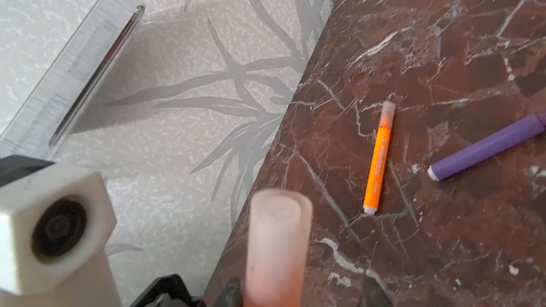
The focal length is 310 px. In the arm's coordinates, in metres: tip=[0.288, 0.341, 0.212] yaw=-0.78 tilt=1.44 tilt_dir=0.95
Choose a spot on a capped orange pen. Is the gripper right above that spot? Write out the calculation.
Capped orange pen: pixel (379, 157)
Going straight down, the gripper lands: below the picture
Error right in the picture ≈ -0.068 m
Error up in the picture ≈ 0.214 m
Picture right, in the arm's axes = (cos(yaw), sin(yaw)) = (cos(-0.78), sin(-0.78)) = (0.711, -0.703)
Picture up, in the arm's axes = (-sin(yaw), cos(yaw)) = (0.703, 0.711)
Move = error right × picture right + error up × picture up = -0.068 × (0.711, -0.703) + 0.214 × (0.703, 0.711) = (0.102, 0.200) m
Target = tip + move = (0.288, 0.341) + (0.102, 0.200) = (0.390, 0.541) m
Length of the move = √(0.102² + 0.200²) = 0.225 m
Lined up (within 0.02 m)? 0.225 ≥ 0.02, so no
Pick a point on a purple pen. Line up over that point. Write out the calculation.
Purple pen: pixel (495, 143)
Going straight down, the gripper lands: below the picture
Error right in the picture ≈ 0.040 m
Error up in the picture ≈ 0.148 m
Picture right, in the arm's axes = (cos(yaw), sin(yaw)) = (cos(-0.78), sin(-0.78)) = (0.711, -0.703)
Picture up, in the arm's axes = (-sin(yaw), cos(yaw)) = (0.703, 0.711)
Move = error right × picture right + error up × picture up = 0.040 × (0.711, -0.703) + 0.148 × (0.703, 0.711) = (0.132, 0.077) m
Target = tip + move = (0.288, 0.341) + (0.132, 0.077) = (0.420, 0.418) m
Length of the move = √(0.132² + 0.077²) = 0.153 m
Lined up already (within 0.02 m)? 0.153 ≥ 0.02, so no
